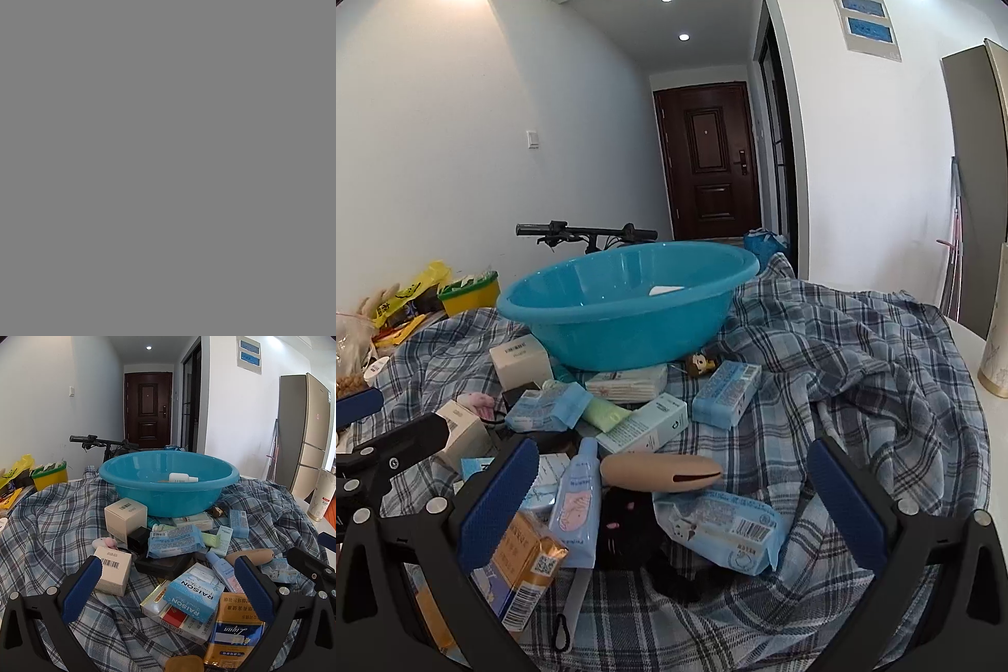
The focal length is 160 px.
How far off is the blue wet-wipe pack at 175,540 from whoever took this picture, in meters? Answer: 0.230 meters
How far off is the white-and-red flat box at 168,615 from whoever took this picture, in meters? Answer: 0.147 meters
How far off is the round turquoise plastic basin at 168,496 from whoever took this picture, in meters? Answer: 0.280 meters
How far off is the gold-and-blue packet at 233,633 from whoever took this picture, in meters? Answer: 0.111 meters
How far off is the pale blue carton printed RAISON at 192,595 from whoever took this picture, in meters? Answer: 0.142 meters
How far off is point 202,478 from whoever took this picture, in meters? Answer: 0.498 meters
